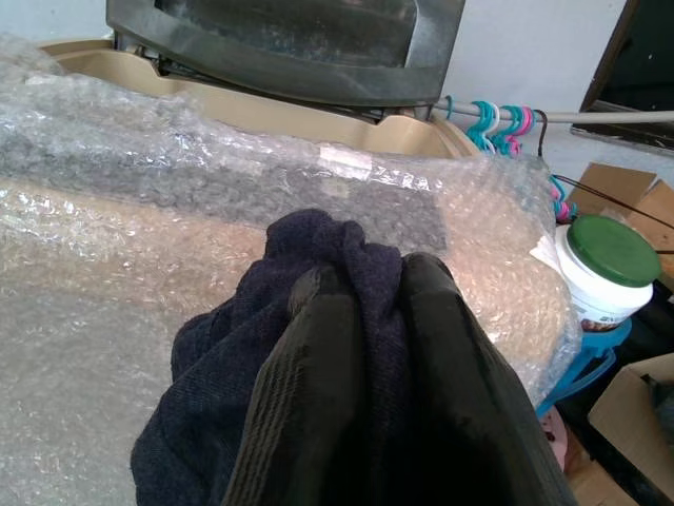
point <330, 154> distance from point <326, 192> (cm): 2.8
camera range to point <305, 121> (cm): 59.6
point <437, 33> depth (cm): 55.2
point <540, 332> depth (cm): 27.5
